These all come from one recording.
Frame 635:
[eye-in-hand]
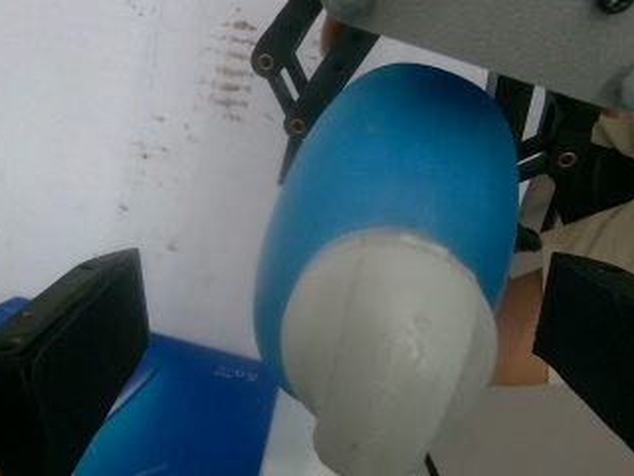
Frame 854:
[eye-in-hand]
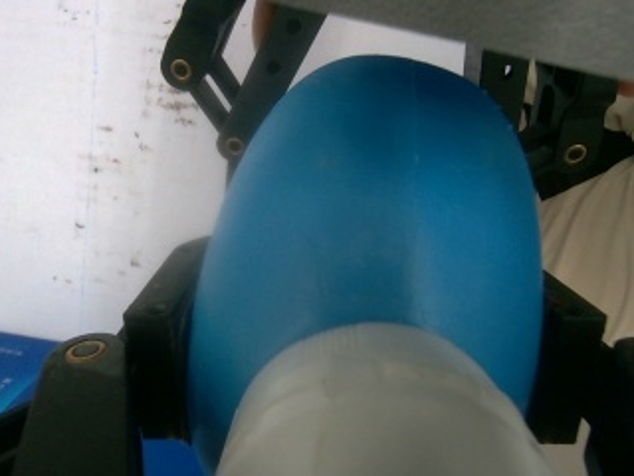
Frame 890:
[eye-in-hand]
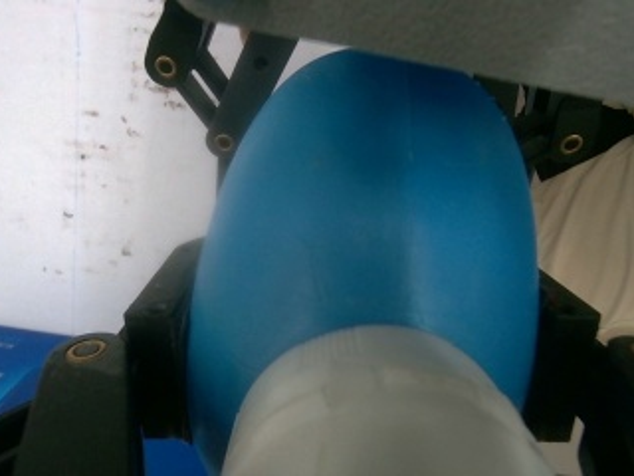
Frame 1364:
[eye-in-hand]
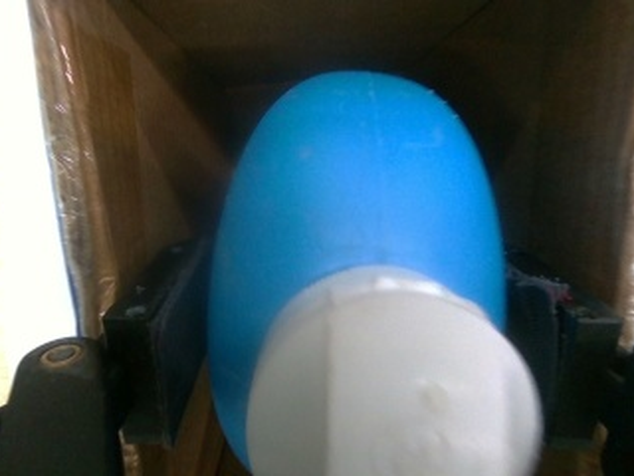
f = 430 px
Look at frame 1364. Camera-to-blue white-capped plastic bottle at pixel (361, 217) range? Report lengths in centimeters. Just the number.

6.9

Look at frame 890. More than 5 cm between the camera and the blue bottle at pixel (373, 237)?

Yes.

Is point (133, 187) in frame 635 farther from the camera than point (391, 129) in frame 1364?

Yes.

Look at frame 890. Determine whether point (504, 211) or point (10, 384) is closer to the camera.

point (504, 211)

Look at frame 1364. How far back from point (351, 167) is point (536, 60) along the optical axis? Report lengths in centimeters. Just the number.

3.3

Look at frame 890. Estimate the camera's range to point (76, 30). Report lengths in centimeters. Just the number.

28.3

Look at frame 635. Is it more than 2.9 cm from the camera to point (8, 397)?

Yes.

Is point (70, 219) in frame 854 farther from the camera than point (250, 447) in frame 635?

Yes.

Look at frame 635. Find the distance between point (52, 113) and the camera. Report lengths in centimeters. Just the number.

33.5

